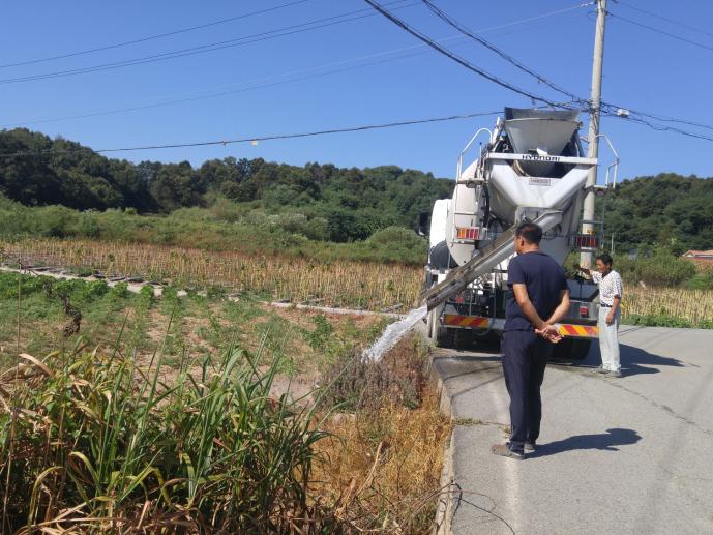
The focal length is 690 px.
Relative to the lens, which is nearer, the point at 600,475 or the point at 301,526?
the point at 301,526

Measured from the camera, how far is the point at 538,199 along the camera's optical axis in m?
9.76

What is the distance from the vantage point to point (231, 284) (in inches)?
867

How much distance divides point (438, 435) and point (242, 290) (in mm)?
15114

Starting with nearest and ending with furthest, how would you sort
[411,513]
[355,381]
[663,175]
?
1. [411,513]
2. [355,381]
3. [663,175]

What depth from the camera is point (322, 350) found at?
11.4 m

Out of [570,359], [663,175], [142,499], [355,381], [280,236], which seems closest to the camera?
[142,499]

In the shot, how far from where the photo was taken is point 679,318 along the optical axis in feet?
78.1

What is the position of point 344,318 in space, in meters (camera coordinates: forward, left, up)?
(16.59, 0.30, -1.22)

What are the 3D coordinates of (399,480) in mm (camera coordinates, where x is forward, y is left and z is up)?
(5009, -311, -1537)

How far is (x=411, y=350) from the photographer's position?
10239 mm

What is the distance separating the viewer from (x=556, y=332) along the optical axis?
548 centimetres

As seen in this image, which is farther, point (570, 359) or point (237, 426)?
point (570, 359)

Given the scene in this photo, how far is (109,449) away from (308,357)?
8.33 m

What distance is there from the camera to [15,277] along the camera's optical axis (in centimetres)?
1661

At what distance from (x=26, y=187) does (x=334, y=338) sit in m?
52.8

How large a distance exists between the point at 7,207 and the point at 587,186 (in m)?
46.8

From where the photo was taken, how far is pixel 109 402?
3203 mm

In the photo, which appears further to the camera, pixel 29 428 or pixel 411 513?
pixel 411 513

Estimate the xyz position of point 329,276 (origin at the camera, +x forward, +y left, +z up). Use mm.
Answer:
(21096, 828, -285)

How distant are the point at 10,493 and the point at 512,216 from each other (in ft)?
27.2

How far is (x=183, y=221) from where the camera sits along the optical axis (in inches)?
1833

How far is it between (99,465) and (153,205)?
7610cm
